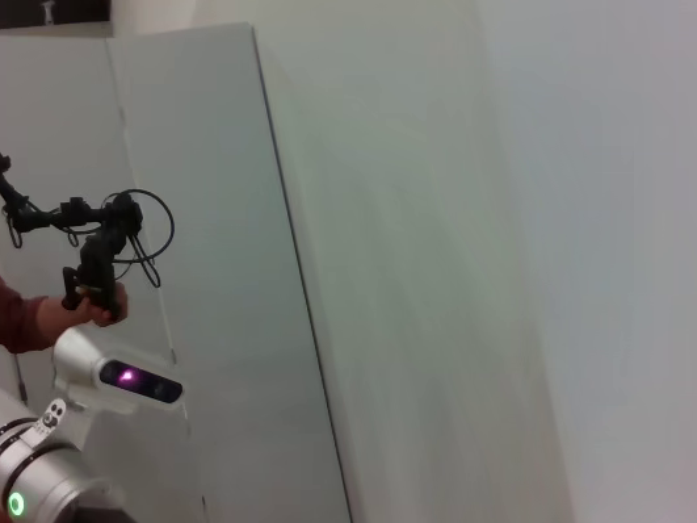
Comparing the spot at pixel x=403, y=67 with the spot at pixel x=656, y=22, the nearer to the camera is the spot at pixel x=656, y=22.
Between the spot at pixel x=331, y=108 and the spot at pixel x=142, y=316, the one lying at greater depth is the spot at pixel x=142, y=316.
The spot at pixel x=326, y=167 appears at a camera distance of 5.9 feet.
